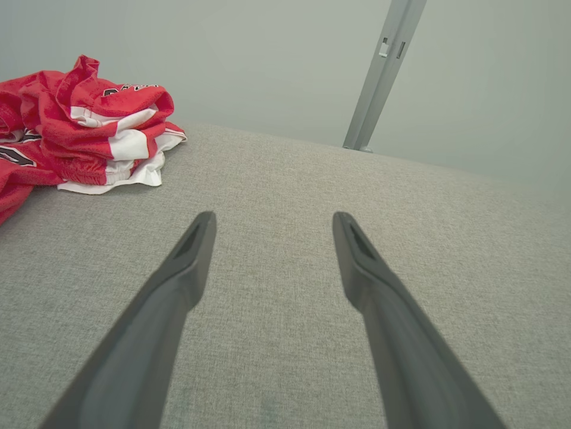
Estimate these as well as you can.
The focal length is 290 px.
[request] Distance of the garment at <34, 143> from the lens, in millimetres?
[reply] 246 millimetres from the camera.
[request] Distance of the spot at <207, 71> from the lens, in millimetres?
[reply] 601 millimetres from the camera.
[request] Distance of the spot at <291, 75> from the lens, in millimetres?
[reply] 615 millimetres from the camera.
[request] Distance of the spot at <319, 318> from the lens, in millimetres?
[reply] 207 millimetres from the camera.
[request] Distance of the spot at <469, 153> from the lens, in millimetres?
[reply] 688 millimetres from the camera.
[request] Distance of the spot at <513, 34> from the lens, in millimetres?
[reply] 539 millimetres from the camera.
